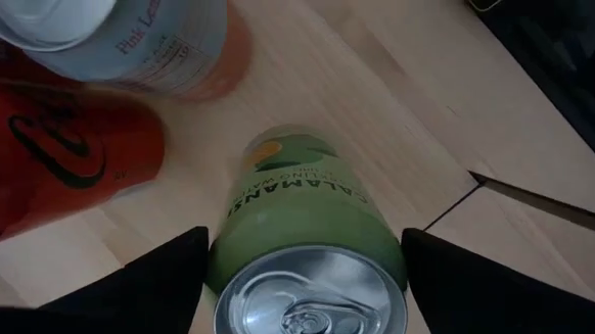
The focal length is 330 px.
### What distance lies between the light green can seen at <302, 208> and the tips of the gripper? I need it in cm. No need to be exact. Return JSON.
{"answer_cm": 2}

